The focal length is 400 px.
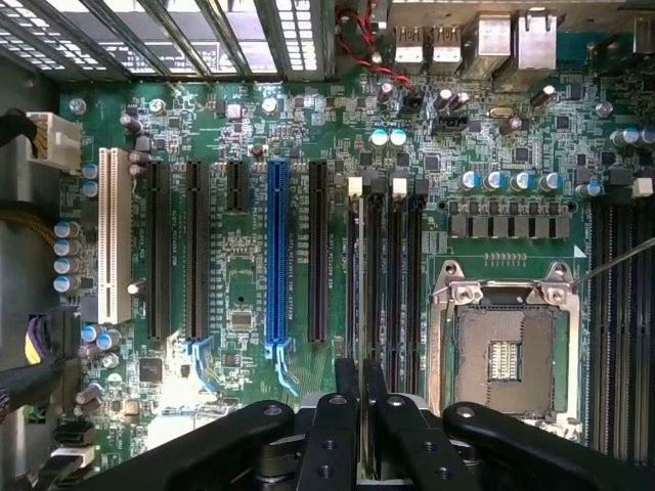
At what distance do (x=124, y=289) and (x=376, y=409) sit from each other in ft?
0.486

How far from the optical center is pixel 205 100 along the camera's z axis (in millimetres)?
207

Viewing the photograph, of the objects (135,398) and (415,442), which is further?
(135,398)

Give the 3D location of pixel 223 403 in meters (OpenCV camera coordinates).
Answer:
(-0.053, 0.080, 0.208)

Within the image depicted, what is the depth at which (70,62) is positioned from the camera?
188 mm

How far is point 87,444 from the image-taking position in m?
0.209

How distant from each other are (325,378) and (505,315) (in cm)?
9.7

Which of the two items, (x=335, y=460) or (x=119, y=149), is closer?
(x=335, y=460)

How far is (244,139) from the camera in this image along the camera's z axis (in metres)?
0.207

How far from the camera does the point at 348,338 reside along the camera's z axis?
206mm

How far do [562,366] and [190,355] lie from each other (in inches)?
7.55

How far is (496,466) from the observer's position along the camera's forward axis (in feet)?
0.306

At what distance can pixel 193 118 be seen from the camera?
207mm

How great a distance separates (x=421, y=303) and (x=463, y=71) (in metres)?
0.118

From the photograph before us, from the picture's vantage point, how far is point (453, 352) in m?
0.204

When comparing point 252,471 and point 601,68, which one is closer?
point 252,471

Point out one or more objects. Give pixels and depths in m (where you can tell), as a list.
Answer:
- ram (360, 445)
- CPU socket (504, 353): 0.204 m

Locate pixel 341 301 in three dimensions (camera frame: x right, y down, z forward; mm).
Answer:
(7, 26, 206)
